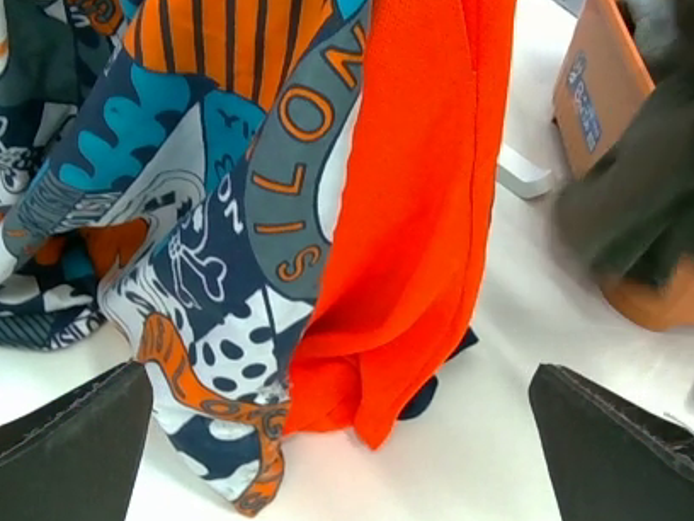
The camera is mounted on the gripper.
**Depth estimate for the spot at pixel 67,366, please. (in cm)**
About 46.3 cm from the camera.

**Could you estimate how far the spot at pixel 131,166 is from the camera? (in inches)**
Depth: 12.5 in.

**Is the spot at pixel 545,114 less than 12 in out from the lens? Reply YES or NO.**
NO

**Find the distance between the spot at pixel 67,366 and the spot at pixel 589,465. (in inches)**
Approximately 16.7 in.

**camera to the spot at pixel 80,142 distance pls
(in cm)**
It's about 29.3 cm away.

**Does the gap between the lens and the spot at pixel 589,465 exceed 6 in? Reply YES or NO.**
NO

